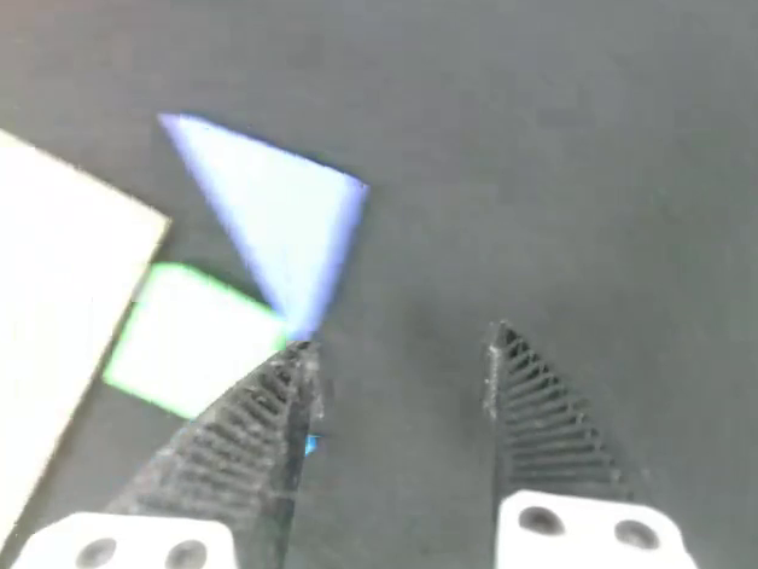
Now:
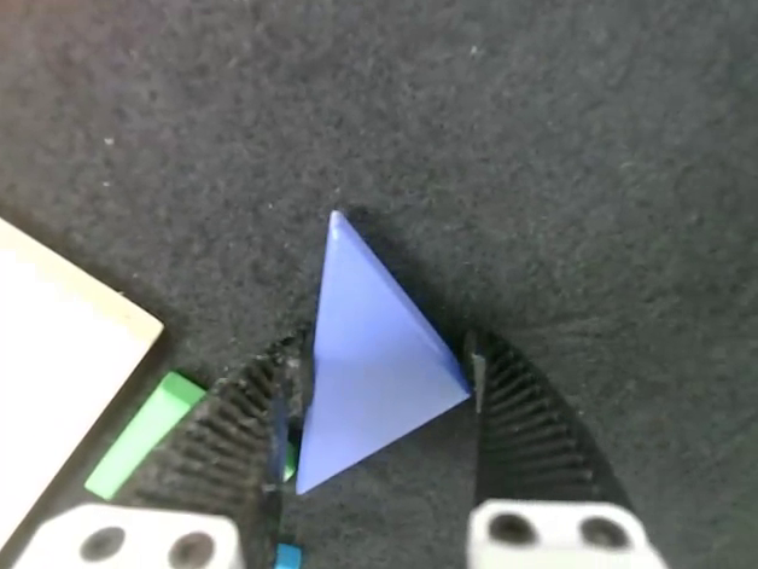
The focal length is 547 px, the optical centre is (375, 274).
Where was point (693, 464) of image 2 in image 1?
[614, 287]
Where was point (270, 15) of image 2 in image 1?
out of view
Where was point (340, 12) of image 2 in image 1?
out of view
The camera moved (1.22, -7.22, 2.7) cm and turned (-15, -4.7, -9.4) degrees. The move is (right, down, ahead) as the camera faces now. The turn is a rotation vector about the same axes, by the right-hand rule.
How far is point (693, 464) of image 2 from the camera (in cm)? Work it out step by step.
Match in image 1: (614, 287)
Lens distortion: small
Without the rotation = (614, 287) rotated by (15, 4.7, 9.4) degrees = (681, 185)
Parallax in y = 185 - 464 = -279 px
Pixels from centre = 185 - 274 = -89 px
Depth = (focal length · move down - pixels from centre · move ahead) / parallax = (547 · (-7.22) - (-89) · 2.7) / (-279) = (-3949.34 - (-240.3)) / (-279) = -3709.04 / (-279) = 13.3 cm
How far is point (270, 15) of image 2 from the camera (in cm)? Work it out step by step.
Match in image 1: out of view, so can't triangulate
Depth by eye ≈ 9.2 cm
